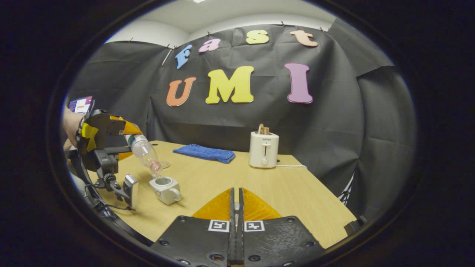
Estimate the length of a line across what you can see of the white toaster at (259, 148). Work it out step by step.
Real span ≈ 12.2 cm
Opposite edges: (249, 148), (277, 150)
Span in pixels = sqrt((277 - 249)^2 + (150 - 148)^2) = 28 px
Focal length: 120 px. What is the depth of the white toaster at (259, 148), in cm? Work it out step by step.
Distance = focal length * real span / span in pixels = 120 * 12.2 / 28 = 52.3 cm
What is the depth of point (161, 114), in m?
0.917
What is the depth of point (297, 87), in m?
0.562
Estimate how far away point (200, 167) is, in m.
0.468
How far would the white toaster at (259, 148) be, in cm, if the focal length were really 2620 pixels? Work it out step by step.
Distance = focal length * real span / span in pixels = 2620 * 12.2 / 28 = 1141.6 cm
